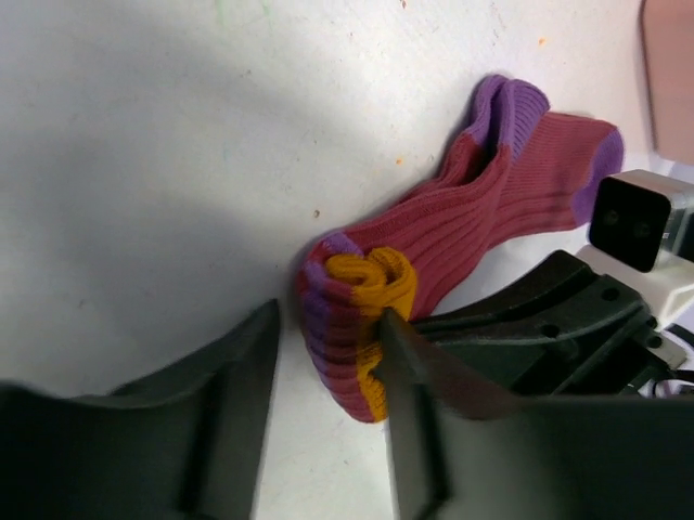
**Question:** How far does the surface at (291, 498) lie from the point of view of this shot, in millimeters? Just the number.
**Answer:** 217

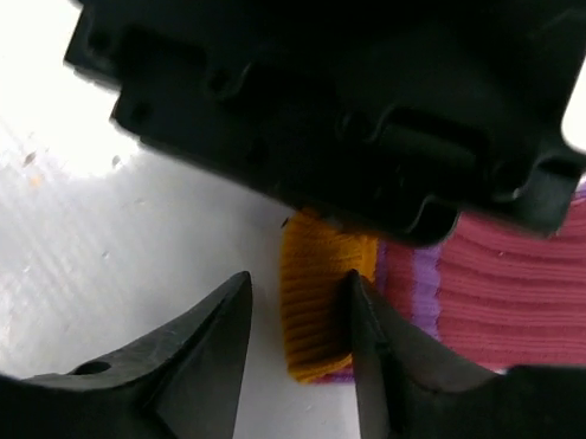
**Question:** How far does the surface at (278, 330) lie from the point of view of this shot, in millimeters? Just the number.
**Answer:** 157

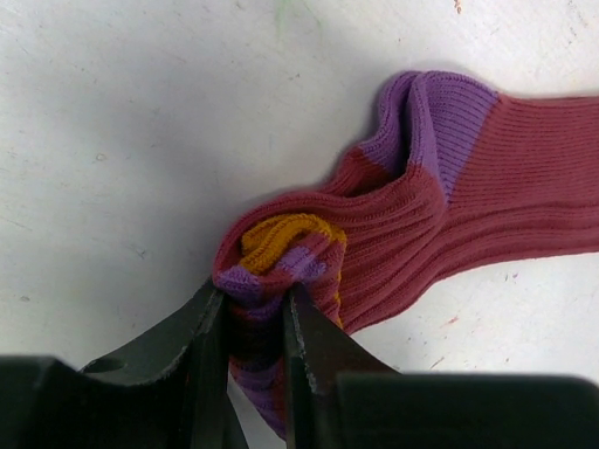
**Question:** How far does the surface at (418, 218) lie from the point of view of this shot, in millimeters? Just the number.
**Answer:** 166

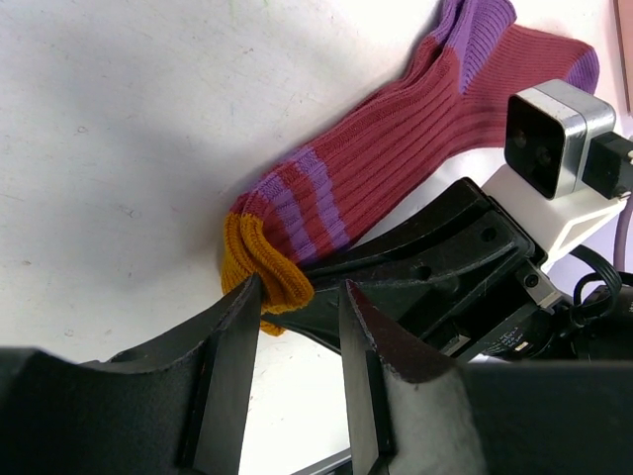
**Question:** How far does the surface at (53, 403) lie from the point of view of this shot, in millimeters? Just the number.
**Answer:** 38

